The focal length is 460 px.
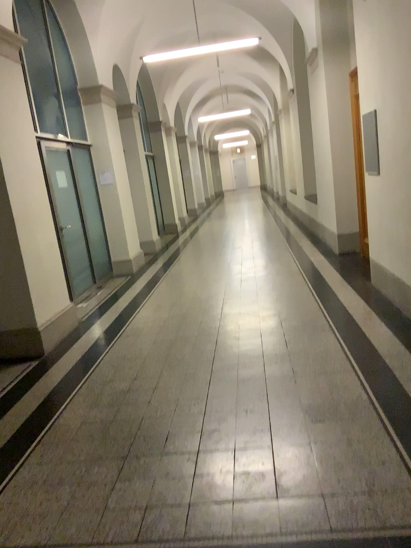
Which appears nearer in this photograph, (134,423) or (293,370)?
(134,423)

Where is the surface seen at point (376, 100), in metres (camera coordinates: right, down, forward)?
(1.52, -1.48, 4.03)

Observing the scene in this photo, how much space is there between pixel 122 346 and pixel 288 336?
154 centimetres

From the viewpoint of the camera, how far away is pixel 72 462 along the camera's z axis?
252cm

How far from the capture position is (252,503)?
2027 millimetres

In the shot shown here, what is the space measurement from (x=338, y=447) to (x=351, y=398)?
1.72 ft

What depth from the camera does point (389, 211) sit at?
4.36m

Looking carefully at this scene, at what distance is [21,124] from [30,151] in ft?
0.86

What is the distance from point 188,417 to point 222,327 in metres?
1.64

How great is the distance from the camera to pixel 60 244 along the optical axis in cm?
494

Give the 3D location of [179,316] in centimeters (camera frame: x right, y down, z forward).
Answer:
(-27, 53, 493)

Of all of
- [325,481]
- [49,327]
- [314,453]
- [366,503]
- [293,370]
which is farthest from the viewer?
[49,327]

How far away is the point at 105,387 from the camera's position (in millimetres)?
3430

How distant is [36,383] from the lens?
12.1 feet

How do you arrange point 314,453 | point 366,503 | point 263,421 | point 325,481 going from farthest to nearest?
point 263,421, point 314,453, point 325,481, point 366,503

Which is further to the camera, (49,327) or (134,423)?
(49,327)

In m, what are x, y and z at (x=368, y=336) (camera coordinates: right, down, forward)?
(1.32, 0.55, 3.69)

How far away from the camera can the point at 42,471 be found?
248cm

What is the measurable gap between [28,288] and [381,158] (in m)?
3.53

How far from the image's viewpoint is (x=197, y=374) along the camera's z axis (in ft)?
11.3

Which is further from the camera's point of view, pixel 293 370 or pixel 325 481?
pixel 293 370

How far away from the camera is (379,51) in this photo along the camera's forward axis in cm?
377

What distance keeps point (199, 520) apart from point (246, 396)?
3.62ft
